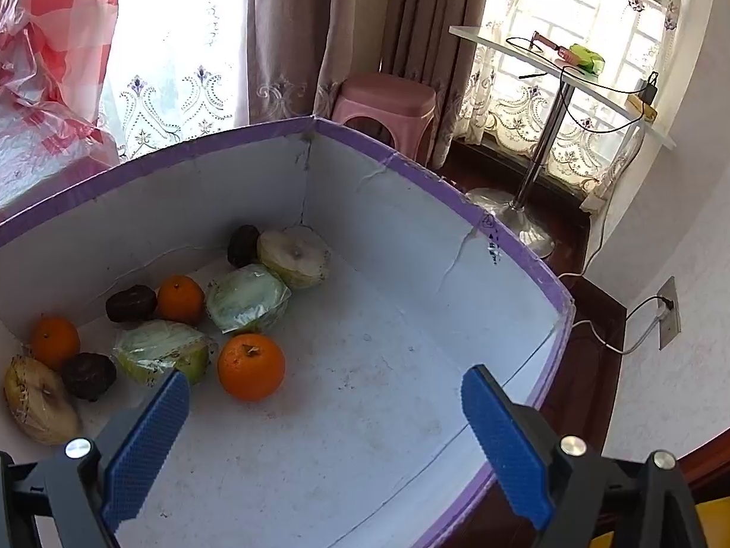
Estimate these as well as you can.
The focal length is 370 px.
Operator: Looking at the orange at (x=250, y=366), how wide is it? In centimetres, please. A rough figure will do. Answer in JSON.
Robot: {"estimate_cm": 4}
